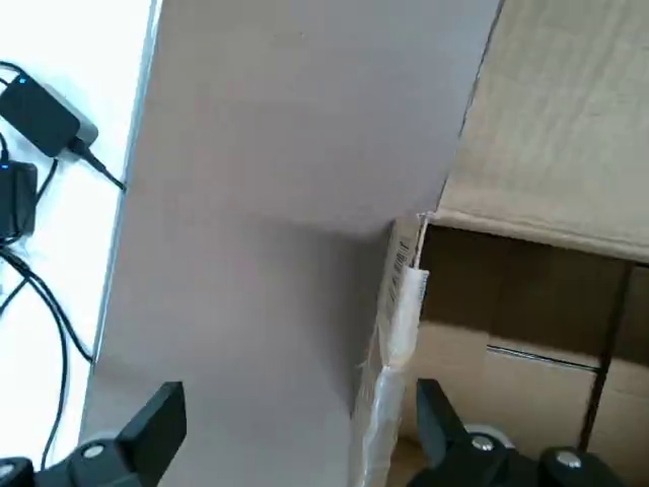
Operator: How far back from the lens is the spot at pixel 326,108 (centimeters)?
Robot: 40
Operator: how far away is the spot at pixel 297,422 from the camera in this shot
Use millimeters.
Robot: 428
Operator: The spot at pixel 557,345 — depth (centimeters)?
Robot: 39
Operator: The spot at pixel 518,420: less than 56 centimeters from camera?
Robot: yes
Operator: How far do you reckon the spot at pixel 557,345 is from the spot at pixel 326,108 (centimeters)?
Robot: 34
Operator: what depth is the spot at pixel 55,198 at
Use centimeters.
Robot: 45
